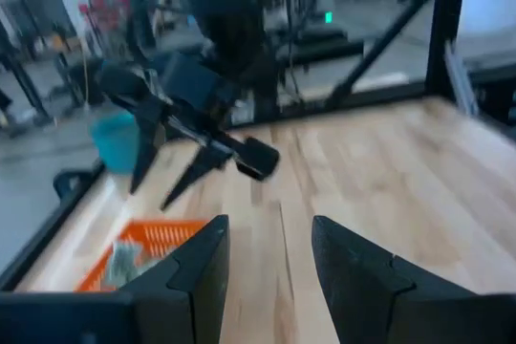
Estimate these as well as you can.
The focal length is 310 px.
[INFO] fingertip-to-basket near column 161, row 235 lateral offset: 11.2 centimetres to the left
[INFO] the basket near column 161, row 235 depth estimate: 38.0 centimetres
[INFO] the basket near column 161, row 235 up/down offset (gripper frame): 14.4 centimetres down
